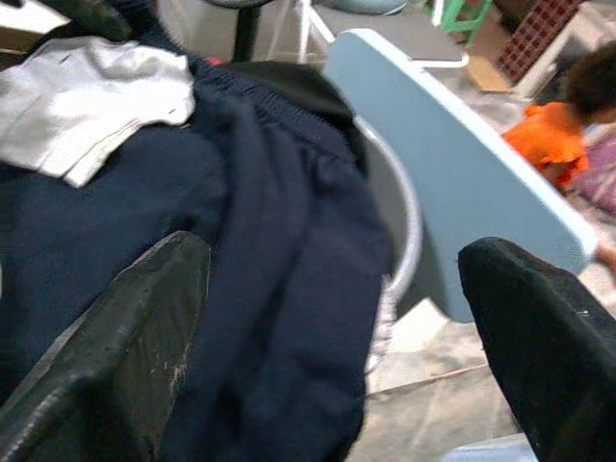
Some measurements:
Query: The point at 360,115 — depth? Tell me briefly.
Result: Around 487 mm.
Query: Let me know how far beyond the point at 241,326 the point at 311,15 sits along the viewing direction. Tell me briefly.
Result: That's about 712 mm.
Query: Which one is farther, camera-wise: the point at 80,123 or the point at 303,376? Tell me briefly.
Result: The point at 80,123 is further.
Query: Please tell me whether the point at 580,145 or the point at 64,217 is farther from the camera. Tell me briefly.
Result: The point at 580,145 is farther.
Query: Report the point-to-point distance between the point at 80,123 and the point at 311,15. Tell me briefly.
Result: About 812 mm, straight-line.
